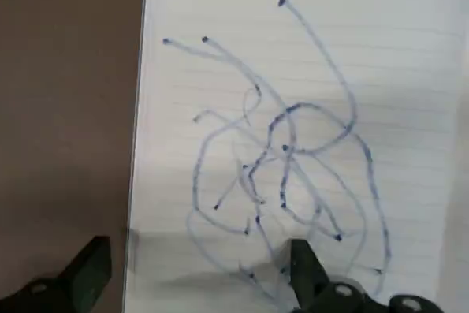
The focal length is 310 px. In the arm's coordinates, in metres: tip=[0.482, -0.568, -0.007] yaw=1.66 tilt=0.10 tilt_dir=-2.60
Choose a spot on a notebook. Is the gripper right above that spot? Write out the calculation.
Notebook: at (301, 113)
Going straight down, the gripper lands at: (202, 242)
Offset right in the picture ≈ 0.047 m
Offset up in the picture ≈ 0.065 m
Picture right, in the arm's axes = (cos(yaw), sin(yaw)) = (cos(1.66), sin(1.66)) = (-0.089, 0.996)
Picture up, in the arm's axes = (-sin(yaw), cos(yaw)) = (-0.996, -0.089)
Move = offset right · picture right + offset up · picture up = 0.047 · (-0.089, 0.996) + 0.065 · (-0.996, -0.089) = (-0.069, 0.041) m
Target = tip + move = (0.482, -0.568) + (-0.069, 0.041) = (0.413, -0.527) m
Length of the move = √((-0.069)² + 0.041²) = 0.080 m
Lined up (within 0.02 m)? 0.080 ≥ 0.02, so no
